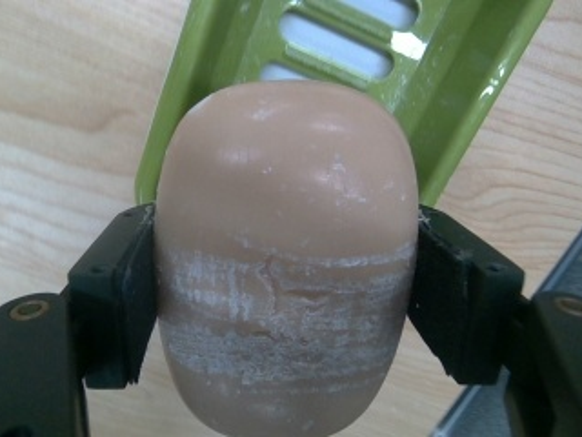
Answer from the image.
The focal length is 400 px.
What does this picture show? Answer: A black gripper holds a smooth, brownish, rounded object that looks like a bar of soap, with a green slotted dish behind it.
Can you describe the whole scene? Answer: Two black gripper jaws hold a tan-brown, rounded bar with whitish streaks and small cracks on its surface. Behind it, a glossy green slotted dish rests on a light wood-grain surface. A dark grey area is visible at the lower right.
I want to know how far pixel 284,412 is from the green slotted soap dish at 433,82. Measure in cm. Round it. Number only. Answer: 11
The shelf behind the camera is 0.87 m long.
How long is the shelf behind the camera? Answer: 0.87 m
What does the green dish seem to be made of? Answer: It seems to be made of shiny plastic.
